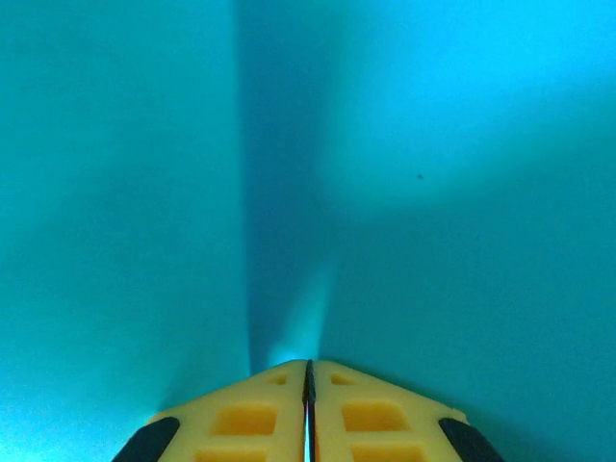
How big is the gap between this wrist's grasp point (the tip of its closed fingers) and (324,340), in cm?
1.0

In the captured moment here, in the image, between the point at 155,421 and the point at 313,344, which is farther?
the point at 313,344

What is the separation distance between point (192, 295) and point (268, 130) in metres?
0.039

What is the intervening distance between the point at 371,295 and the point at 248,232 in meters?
0.031

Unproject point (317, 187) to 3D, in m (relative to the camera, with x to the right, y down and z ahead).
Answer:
(0.002, -0.011, 0.084)

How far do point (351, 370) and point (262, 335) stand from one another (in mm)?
25

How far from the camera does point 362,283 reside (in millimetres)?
85

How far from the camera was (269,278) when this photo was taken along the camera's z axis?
0.091m

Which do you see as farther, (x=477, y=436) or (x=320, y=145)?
(x=320, y=145)

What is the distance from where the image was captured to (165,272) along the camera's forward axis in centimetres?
7.6

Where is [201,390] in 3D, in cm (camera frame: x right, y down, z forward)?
(-2.4, 3.5, 8.5)

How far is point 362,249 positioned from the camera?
0.083 meters

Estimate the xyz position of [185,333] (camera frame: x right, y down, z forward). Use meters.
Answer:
(-0.026, 0.021, 0.081)

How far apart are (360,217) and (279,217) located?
0.019m

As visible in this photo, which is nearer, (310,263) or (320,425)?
(320,425)

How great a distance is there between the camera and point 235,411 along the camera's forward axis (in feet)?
0.229

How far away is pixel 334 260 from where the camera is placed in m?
0.088

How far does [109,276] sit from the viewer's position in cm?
7.0

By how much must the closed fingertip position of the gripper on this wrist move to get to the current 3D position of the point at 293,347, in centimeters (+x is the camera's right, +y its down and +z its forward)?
(-0.5, -0.6, 0.4)

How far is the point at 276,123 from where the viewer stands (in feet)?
0.267

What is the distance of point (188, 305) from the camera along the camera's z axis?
80 mm

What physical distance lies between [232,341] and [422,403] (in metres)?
0.044

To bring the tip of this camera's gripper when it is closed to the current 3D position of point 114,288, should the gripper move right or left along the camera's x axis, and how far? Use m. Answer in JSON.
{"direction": "left", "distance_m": 0.037}
